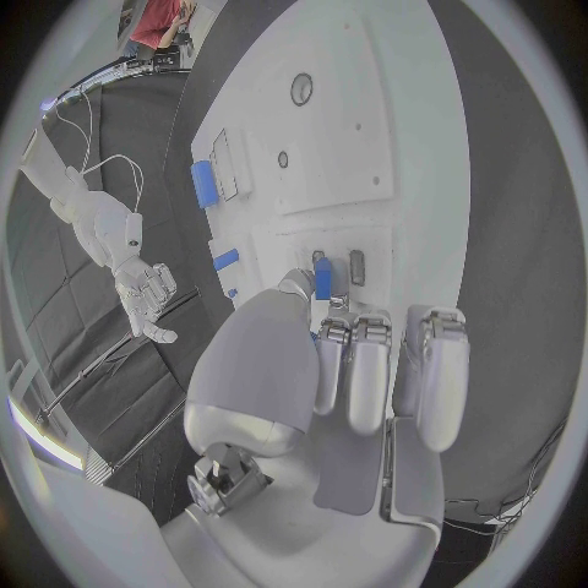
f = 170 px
I want the depth gap: how far behind the spot at column 268, row 140 is the spot at column 151, row 369? 26.3 inches
Give me the range from the camera to the spot at column 434, row 228. 3.3 inches
Which is closest to the camera between the spot at column 402, row 128 and the spot at column 275, row 139? the spot at column 402, row 128
Could you estimate how far the spot at column 310, row 241 is from the camera? 5.9 inches
